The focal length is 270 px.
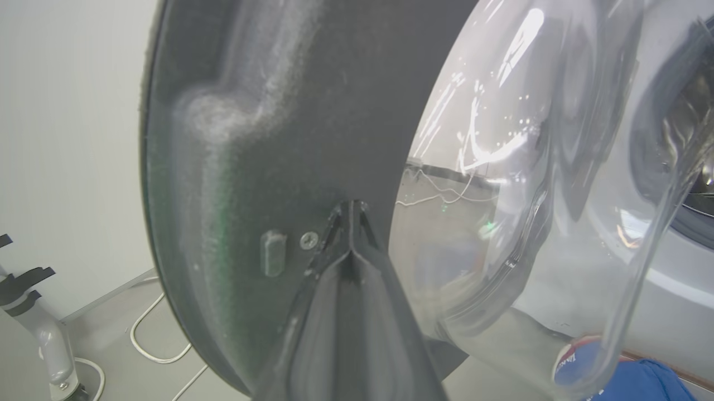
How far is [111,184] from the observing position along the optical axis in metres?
0.732

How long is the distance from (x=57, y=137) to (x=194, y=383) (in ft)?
2.177

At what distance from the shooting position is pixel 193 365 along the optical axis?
60.8 centimetres

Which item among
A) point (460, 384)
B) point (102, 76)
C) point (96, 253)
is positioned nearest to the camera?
point (460, 384)

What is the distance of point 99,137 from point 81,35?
0.791 ft

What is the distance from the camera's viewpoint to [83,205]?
701 mm

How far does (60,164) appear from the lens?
0.641 metres

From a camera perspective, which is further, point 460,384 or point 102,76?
point 102,76

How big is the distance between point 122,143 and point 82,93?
0.145 metres

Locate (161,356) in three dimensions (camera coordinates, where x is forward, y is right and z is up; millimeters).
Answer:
(638, -470, -398)

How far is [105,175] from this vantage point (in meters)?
0.714

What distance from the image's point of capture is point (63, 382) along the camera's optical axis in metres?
0.539

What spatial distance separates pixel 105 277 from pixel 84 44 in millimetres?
645

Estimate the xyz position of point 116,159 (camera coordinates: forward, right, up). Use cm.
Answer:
(72.0, -65.1, 9.0)

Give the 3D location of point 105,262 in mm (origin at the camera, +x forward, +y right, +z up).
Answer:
(780, -743, -208)

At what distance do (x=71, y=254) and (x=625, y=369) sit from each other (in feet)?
4.044

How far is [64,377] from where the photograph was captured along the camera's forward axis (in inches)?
21.59

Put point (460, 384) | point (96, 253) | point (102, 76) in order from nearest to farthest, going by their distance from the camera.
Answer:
point (460, 384)
point (102, 76)
point (96, 253)

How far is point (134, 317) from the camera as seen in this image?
75.6 centimetres

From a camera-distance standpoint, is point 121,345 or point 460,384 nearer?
point 460,384

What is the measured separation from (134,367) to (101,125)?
60.6 centimetres

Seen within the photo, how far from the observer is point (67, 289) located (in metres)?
0.730
